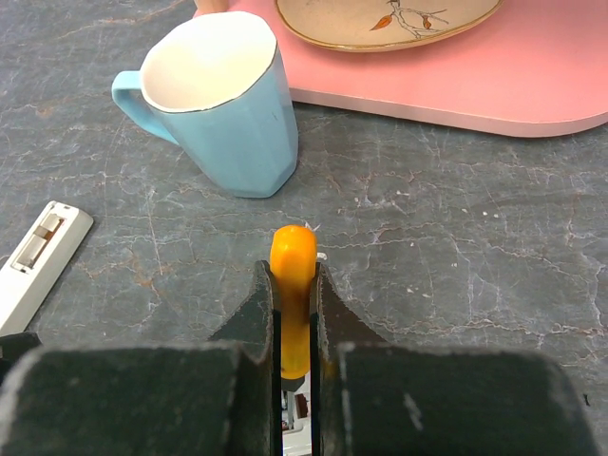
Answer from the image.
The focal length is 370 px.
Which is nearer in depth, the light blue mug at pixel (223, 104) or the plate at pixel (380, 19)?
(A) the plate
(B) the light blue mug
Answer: (B)
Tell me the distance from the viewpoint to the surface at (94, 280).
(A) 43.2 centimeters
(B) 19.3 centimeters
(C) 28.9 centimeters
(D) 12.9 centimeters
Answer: (C)
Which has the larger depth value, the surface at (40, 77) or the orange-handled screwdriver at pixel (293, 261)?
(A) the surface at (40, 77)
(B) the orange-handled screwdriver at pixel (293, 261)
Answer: (A)
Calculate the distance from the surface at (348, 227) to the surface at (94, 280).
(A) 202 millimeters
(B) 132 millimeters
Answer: (A)
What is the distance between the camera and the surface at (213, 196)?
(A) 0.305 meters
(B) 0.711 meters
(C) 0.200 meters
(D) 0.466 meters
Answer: (A)
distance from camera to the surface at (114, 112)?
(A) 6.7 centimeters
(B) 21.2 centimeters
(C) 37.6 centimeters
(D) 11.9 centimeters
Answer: (C)
